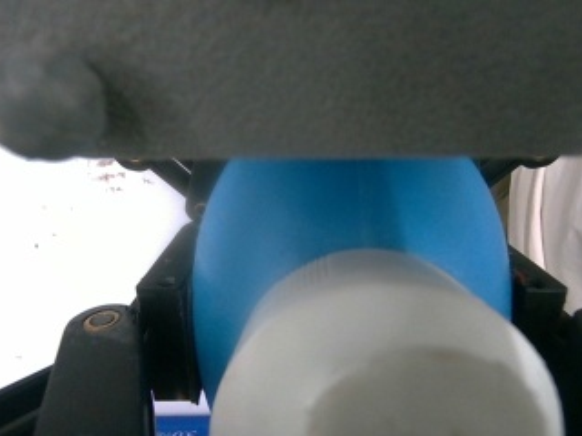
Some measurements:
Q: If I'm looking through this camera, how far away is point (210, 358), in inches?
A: 3 in.
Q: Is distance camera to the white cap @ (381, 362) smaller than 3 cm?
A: No.
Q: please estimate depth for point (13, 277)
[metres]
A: 0.32 m.
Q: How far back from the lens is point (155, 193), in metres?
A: 0.32 m.
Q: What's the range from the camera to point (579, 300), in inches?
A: 13 in.
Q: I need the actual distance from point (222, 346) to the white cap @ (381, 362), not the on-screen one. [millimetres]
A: 40 mm.
